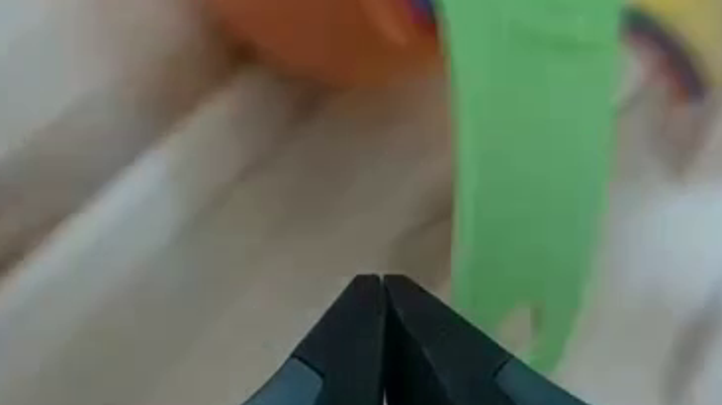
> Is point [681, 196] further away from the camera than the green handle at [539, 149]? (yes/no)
Yes.
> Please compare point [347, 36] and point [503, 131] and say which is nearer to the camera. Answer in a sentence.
Of the two, point [347, 36] and point [503, 131], the one nearest the camera is point [503, 131].
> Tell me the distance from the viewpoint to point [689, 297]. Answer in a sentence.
Measured from the camera, point [689, 297] is 229 millimetres away.
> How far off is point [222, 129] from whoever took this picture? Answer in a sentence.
In camera coordinates, point [222, 129] has a depth of 138 millimetres.
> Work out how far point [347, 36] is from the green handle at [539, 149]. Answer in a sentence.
Measured point to point, point [347, 36] and the green handle at [539, 149] are 43 millimetres apart.
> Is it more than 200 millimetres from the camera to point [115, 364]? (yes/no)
No.
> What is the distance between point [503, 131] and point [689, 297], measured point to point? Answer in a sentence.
Measured point to point, point [503, 131] and point [689, 297] are 163 millimetres apart.
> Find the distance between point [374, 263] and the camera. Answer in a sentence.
Measured from the camera, point [374, 263] is 156 millimetres away.
